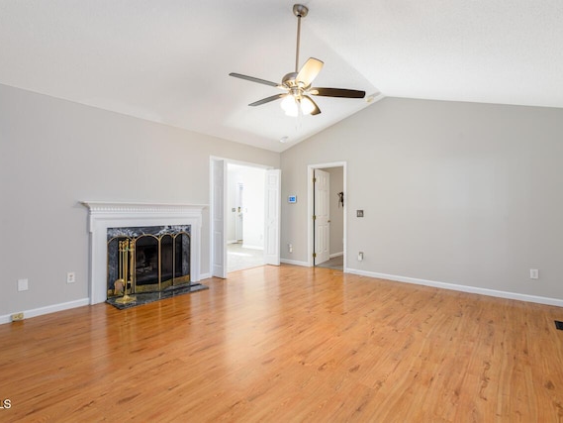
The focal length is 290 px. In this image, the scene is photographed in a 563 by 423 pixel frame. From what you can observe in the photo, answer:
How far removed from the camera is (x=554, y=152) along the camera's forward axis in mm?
3760

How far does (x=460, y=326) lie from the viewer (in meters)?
3.17

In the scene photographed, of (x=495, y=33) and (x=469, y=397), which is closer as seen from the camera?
(x=469, y=397)

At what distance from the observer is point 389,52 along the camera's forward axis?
3.32m

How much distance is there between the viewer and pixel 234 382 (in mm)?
2188

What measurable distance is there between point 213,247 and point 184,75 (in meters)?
2.97

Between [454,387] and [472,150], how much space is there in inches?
142

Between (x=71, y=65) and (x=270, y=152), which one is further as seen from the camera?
(x=270, y=152)

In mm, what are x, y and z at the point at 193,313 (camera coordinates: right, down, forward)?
(-1071, 1248, 3644)

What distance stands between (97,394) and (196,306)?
1.82 meters

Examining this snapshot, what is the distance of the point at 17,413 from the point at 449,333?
3.58 meters

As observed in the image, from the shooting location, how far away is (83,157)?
3903 mm

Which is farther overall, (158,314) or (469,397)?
(158,314)

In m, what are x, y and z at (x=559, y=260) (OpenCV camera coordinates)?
(3.73, 0.65, 3.76)

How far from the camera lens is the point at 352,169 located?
18.7 feet

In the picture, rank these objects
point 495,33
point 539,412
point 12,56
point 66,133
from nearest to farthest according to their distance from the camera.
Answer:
1. point 539,412
2. point 495,33
3. point 12,56
4. point 66,133

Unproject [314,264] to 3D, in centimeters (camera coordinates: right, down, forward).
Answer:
(73, 118, 646)

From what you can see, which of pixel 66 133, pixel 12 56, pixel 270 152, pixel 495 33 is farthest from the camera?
pixel 270 152

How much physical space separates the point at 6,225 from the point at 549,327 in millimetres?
6068

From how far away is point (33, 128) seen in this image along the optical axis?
139 inches

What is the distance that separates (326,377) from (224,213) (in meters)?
3.55

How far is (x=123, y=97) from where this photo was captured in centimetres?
389

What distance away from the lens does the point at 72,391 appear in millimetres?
2123
